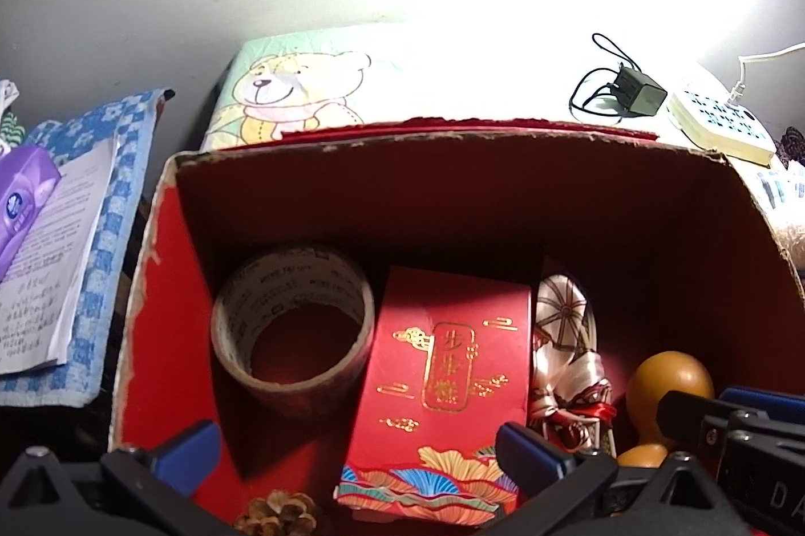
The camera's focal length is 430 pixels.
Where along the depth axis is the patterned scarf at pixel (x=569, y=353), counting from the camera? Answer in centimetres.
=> 20.0 cm
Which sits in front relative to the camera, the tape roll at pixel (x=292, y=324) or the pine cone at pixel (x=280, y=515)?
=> the pine cone
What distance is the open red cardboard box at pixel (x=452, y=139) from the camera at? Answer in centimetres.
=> 16.2 cm
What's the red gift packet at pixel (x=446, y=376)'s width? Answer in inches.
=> 3.1 in
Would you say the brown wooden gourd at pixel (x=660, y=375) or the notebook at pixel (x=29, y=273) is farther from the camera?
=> the notebook
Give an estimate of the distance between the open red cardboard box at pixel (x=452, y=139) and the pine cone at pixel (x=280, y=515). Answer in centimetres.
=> 18.2 cm
